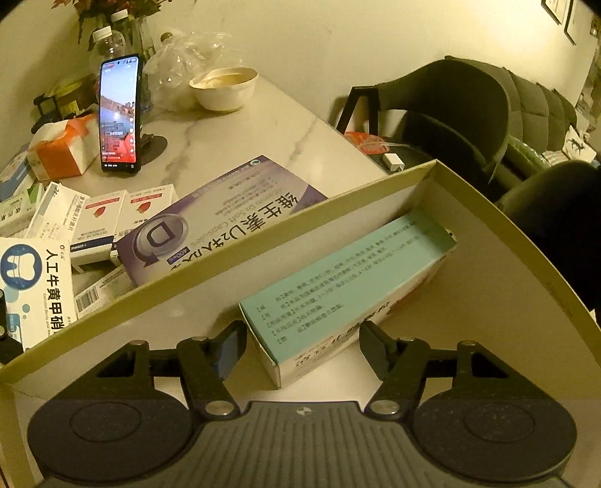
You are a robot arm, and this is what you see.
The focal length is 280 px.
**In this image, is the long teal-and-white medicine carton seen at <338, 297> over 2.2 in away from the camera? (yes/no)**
Yes

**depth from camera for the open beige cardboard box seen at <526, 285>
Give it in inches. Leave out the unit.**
5.1

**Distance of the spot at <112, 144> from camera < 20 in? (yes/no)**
Yes

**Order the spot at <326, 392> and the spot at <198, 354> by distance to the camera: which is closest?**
spot at <198, 354>

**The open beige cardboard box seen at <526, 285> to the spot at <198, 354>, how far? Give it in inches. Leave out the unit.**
6.9

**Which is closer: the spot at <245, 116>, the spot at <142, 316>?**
spot at <142, 316>

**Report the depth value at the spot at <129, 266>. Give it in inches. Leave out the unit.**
6.3

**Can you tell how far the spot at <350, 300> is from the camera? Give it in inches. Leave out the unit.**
5.5

